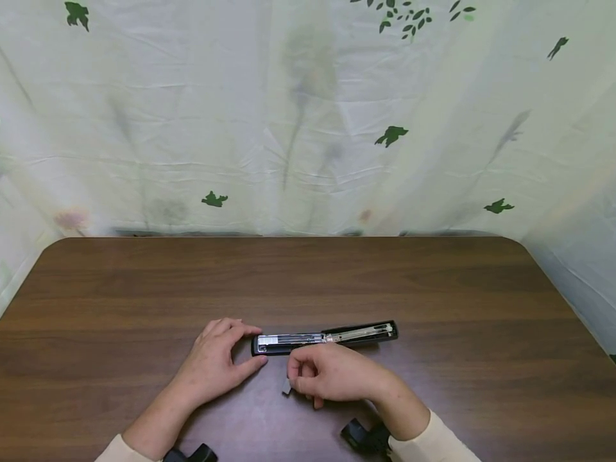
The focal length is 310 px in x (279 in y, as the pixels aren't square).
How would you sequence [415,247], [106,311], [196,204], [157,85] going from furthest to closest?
[415,247], [196,204], [106,311], [157,85]

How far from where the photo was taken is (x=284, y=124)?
0.482m

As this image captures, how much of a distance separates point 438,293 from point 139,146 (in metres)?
0.599

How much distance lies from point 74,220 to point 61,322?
21.5cm

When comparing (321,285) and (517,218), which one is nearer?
(321,285)

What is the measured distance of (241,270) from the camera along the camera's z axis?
580 mm

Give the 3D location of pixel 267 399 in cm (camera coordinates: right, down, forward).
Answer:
(-5.9, 26.9, 43.9)

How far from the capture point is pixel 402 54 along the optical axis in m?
0.400

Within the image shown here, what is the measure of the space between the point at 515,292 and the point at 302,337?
43.4cm

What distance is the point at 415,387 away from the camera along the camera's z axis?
472 millimetres

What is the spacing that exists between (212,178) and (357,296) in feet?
1.164

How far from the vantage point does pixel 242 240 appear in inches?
24.73

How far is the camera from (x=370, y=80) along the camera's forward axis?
0.413m

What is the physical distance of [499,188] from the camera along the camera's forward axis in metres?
0.630

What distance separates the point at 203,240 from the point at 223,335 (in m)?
0.250

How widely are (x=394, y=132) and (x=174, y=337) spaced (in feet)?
1.670

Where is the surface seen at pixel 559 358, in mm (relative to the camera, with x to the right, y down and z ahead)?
(406, 231, 527)

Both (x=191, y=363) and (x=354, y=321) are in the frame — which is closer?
(x=191, y=363)

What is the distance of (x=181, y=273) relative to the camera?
564 millimetres

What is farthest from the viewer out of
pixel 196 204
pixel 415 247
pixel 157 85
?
pixel 415 247

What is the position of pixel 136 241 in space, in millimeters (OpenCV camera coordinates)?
(-351, 24, 605)

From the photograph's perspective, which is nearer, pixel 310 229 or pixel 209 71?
pixel 209 71

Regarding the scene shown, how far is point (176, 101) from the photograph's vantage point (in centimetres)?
42.0
